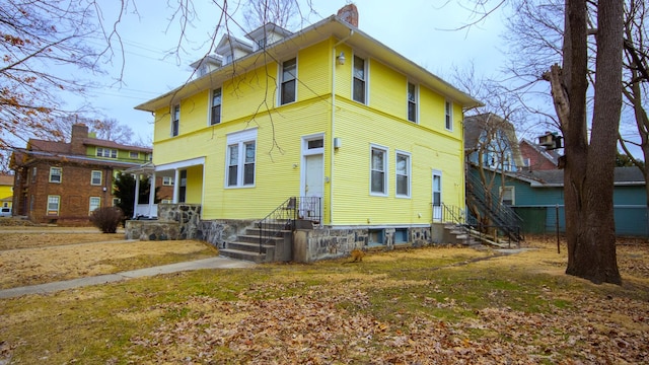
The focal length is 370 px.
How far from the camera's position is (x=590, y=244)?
6820 millimetres

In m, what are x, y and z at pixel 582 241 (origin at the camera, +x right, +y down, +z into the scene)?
(4.86, 1.12, 6.95)

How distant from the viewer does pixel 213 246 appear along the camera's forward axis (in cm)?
1291

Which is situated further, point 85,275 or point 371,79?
point 371,79

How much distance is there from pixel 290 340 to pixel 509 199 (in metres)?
22.6

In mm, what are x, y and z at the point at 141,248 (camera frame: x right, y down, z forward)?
(-5682, 2062, 11461)

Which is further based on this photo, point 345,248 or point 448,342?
point 345,248

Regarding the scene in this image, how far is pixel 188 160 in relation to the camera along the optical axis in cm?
1589

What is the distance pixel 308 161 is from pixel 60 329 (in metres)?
7.58

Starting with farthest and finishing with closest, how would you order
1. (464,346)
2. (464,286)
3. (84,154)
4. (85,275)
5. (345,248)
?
1. (84,154)
2. (345,248)
3. (85,275)
4. (464,286)
5. (464,346)

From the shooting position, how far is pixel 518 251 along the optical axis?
12672 mm

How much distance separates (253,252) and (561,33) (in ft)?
48.0

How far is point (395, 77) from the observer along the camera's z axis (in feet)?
42.9

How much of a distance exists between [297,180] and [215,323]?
6.82 meters

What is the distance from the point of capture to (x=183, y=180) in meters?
17.7

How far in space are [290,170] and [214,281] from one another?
4.99 meters

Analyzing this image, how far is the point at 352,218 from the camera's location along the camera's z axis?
35.8ft

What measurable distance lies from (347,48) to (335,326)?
8910 millimetres

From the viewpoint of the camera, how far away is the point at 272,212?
10.9m

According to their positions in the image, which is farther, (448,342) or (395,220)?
(395,220)

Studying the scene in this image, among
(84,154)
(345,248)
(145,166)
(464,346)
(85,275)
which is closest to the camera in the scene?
(464,346)

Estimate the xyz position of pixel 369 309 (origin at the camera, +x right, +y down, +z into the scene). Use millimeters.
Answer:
(616, 1737, 5039)

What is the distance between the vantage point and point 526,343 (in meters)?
3.92
